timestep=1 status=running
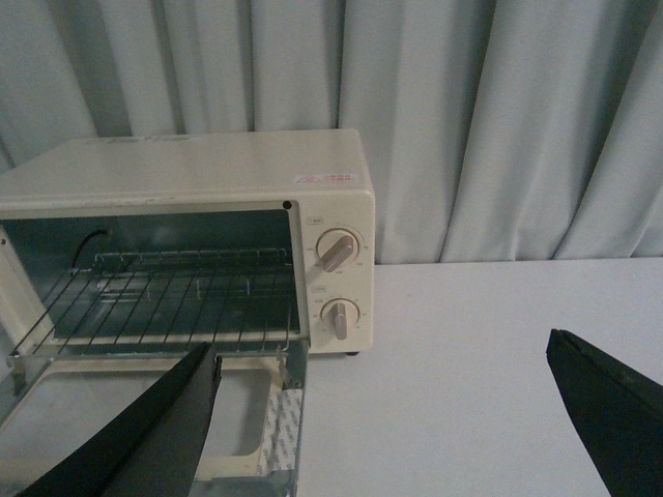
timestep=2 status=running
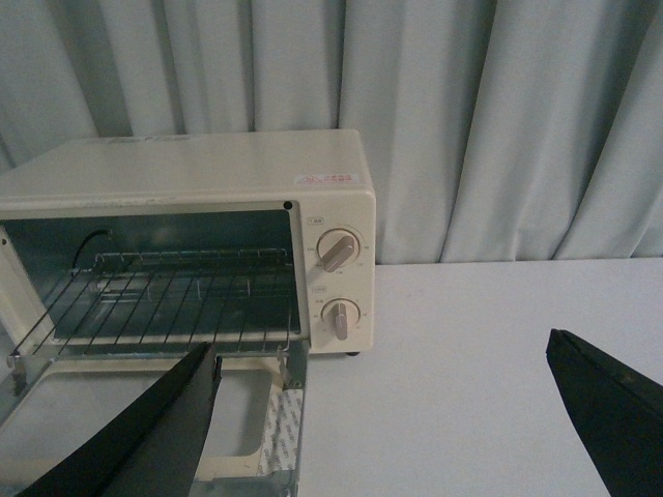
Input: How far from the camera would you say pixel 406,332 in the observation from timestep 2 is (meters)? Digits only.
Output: 0.490
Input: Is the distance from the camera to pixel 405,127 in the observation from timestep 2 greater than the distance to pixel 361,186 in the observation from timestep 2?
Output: Yes.
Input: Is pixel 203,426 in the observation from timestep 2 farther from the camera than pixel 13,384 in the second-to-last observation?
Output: No.
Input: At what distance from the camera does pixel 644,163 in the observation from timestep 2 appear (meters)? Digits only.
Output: 0.507
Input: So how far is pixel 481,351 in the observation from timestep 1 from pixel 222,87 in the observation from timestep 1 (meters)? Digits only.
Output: 0.419
